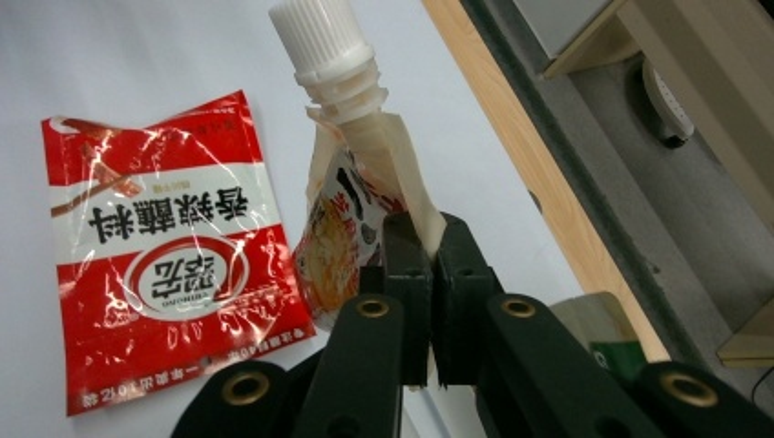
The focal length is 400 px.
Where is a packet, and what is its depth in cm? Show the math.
Pixel: (181, 302)
Opposite edges: (156, 125), (191, 376)
Size in pixels = sqrt((191 - 156)^2 + (376 - 125)^2) = 253 px
Physical size: about 19.1 cm
Depth = focal length * physical size / size in pixels = 400 * 19.1 / 253 = 30.2 cm
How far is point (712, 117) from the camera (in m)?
1.122
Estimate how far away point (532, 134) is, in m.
0.515
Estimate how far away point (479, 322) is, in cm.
7.8
